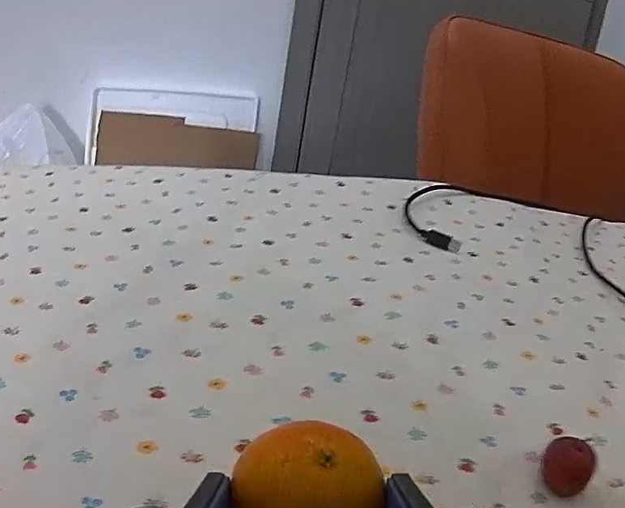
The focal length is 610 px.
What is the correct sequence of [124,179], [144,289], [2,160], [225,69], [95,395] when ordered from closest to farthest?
[95,395]
[144,289]
[124,179]
[2,160]
[225,69]

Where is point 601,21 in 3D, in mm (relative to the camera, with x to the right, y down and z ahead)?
(862, -733, 1581)

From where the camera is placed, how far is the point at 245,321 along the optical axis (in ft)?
0.973

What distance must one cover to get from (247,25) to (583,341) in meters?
1.452

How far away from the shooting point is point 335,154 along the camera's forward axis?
1.733 m

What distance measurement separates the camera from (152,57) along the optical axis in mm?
1575

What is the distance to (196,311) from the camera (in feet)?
0.984

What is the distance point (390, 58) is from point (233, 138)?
488 millimetres

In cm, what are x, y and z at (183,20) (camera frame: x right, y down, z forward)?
(-34.8, -64.7, 154.1)

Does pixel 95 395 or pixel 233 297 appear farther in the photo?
pixel 233 297

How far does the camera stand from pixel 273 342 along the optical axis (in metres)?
0.285

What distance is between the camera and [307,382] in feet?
0.862

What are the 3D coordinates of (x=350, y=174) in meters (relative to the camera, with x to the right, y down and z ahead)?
(0.110, -0.235, 1.760)

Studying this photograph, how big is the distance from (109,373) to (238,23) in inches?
58.56

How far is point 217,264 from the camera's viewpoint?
0.346 meters

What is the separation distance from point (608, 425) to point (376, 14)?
1500 millimetres

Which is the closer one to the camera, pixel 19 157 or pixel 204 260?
pixel 204 260

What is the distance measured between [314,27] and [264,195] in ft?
4.129

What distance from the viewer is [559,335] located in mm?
331

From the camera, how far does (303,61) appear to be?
5.271 feet

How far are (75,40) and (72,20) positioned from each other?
0.058 m

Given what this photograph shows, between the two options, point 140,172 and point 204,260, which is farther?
point 140,172

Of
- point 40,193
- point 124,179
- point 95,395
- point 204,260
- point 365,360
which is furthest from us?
point 124,179
